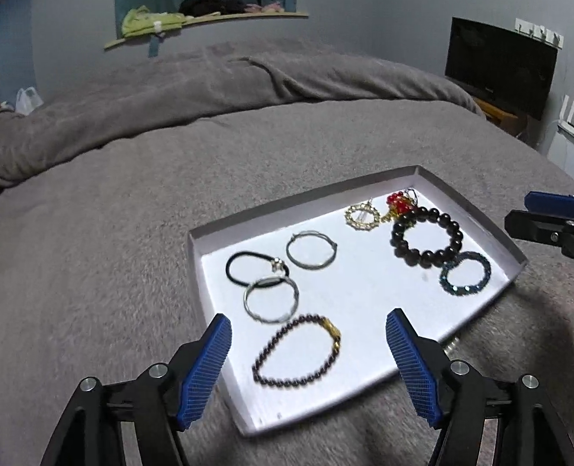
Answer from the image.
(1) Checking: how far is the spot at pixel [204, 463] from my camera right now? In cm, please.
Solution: 12.3 cm.
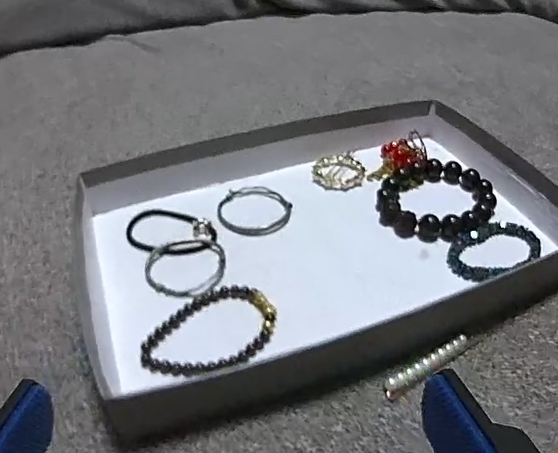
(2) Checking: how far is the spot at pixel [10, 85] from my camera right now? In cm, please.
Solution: 53.5 cm.
